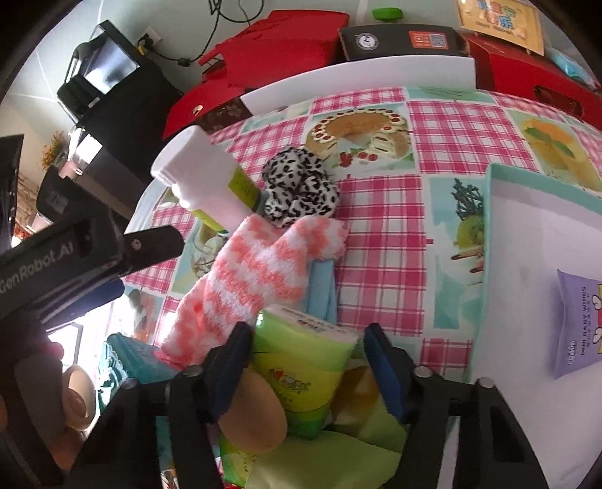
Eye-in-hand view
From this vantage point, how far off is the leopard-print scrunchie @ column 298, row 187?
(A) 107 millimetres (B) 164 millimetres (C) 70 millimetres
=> B
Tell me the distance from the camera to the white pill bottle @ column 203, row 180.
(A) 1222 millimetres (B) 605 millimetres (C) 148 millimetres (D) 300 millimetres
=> C
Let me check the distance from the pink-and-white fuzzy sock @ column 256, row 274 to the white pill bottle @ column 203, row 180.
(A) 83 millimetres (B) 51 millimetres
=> A
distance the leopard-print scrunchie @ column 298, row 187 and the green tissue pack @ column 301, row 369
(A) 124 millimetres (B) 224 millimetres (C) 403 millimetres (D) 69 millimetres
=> A
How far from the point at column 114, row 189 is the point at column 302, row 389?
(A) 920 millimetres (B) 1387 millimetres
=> A
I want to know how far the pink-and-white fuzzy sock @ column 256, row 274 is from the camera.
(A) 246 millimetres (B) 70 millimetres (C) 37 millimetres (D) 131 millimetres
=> D
